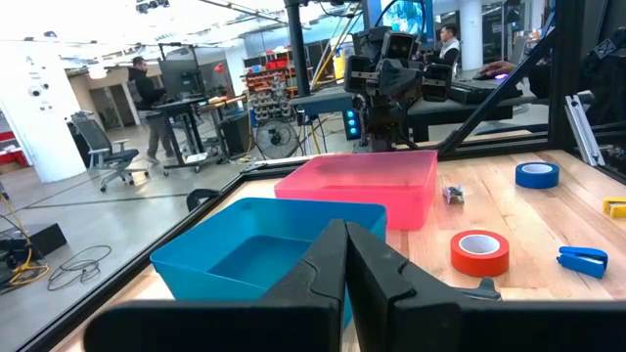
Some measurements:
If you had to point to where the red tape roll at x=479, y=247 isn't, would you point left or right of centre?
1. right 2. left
2. left
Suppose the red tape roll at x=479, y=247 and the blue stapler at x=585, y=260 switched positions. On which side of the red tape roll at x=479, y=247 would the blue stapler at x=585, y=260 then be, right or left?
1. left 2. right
1. left
